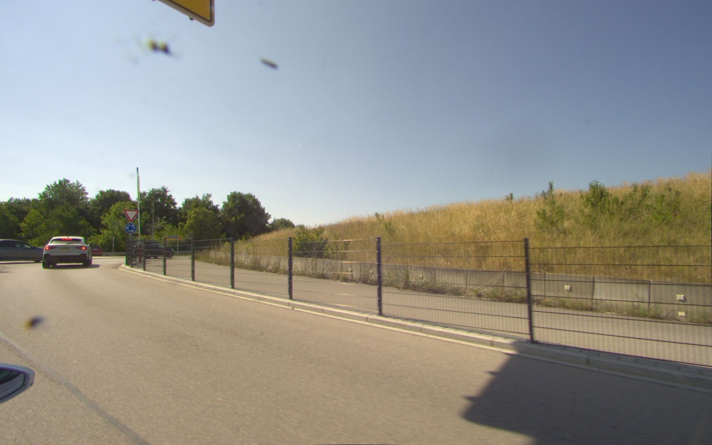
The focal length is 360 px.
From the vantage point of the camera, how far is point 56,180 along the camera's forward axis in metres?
74.4

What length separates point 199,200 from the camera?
7688 centimetres

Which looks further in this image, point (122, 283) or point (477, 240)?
point (477, 240)

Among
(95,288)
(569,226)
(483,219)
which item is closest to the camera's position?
(95,288)

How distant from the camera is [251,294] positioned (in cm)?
879

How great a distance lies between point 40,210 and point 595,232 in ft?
308

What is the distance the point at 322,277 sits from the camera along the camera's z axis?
14.1 m

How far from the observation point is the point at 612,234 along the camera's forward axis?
13561 millimetres

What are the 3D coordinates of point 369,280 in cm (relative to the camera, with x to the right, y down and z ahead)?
(43, 169, 1255)

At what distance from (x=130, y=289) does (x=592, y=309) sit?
11641mm

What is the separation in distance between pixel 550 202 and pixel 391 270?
8.93 metres

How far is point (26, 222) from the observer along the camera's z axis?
66.5 metres

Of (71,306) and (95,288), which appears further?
(95,288)

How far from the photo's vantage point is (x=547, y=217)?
48.6 feet

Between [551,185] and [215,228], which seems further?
[215,228]

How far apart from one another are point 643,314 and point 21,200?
326 feet

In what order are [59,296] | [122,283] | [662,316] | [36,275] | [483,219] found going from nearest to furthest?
[662,316], [59,296], [122,283], [36,275], [483,219]

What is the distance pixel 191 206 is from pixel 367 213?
6342 centimetres

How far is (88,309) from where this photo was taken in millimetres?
7283

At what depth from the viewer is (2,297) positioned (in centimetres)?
874

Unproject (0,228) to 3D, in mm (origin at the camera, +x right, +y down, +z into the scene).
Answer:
(-64983, -150, 66502)

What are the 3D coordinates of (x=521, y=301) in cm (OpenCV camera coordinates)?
(412, 173, 908)

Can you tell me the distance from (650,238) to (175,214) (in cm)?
8088
